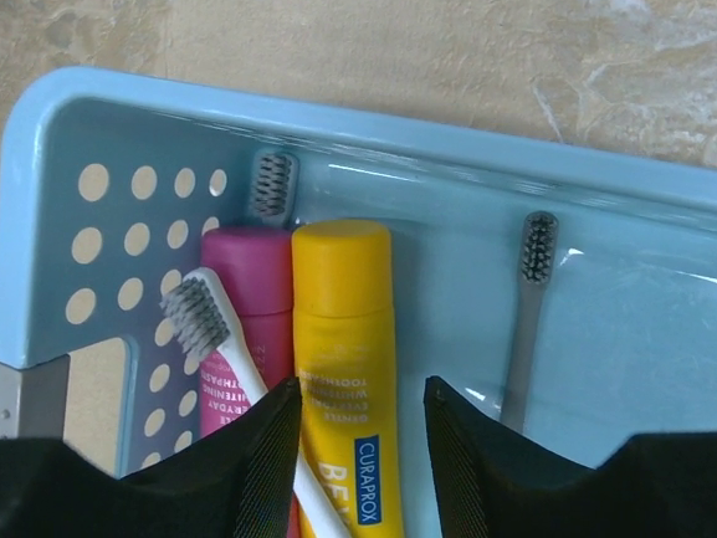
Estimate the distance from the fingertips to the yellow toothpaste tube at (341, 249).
~3.6 centimeters

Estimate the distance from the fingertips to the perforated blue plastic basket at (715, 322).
~10.0 centimeters

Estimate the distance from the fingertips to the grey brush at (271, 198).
~6.6 centimeters

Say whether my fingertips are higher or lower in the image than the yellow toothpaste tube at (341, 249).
lower

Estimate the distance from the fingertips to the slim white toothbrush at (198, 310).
~4.8 centimeters

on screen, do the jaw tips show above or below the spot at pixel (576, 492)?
above

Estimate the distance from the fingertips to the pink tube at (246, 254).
~4.9 centimeters

